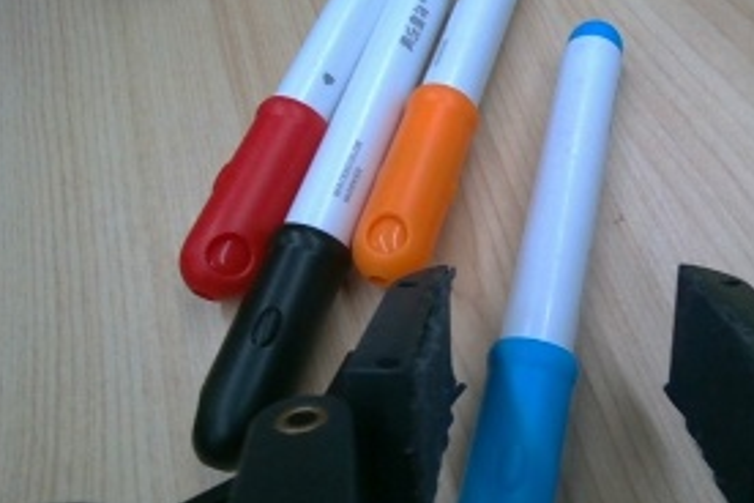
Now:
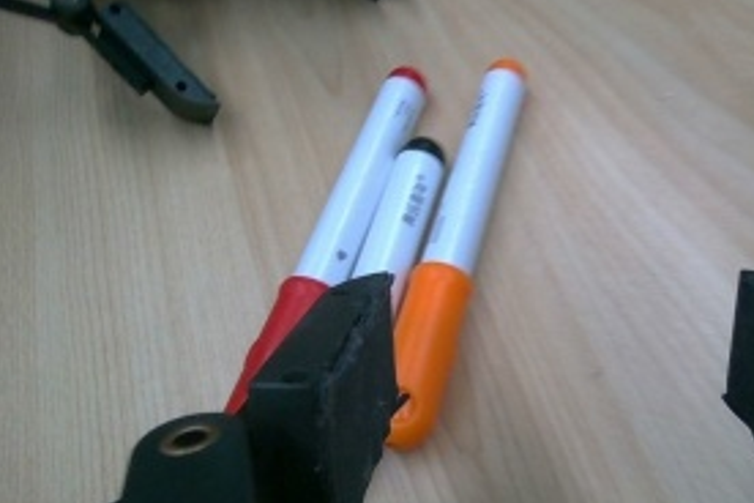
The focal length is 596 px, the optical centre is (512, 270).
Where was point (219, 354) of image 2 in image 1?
[191, 189]
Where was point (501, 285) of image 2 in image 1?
[511, 125]
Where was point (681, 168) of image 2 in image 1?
[723, 8]
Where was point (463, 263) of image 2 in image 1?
[468, 88]
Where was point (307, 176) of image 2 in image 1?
[295, 8]
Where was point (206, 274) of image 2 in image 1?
[178, 108]
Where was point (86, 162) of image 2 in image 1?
out of view
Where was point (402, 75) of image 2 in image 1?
out of view
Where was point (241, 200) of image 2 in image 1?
[220, 33]
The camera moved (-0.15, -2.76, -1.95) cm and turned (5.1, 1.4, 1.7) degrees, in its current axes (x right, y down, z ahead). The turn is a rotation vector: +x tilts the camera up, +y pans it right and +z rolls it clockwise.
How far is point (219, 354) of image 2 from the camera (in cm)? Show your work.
In image 1: (191, 189)
Lens distortion: small
Corrected for the turn = (191, 189) rotated by (-5.1, -1.4, -1.7) degrees = (173, 252)
Disparity in y = 252 - 354 = -102 px
Pixels from centre = 252 - 270 = -18 px
Depth = (focal length × move down - pixels from centre × move ahead) / disparity = (596 × (-2.76) - (-18) × (-1.95)) / (-102) = (-1644.96 - 35.1) / (-102) = -1680.06 / (-102) = 16.5 cm
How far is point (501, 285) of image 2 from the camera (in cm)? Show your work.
In image 1: (511, 125)
Lens distortion: small
Corrected for the turn = (511, 125) rotated by (-5.1, -1.4, -1.7) degrees = (493, 180)
Disparity in y = 180 - 285 = -105 px
Pixels from centre = 180 - 270 = -90 px
Depth = (focal length × move down - pixels from centre × move ahead) / disparity = (596 × (-2.76) - (-90) × (-1.95)) / (-105) = (-1644.96 - 175.5) / (-105) = -1820.46 / (-105) = 17.3 cm
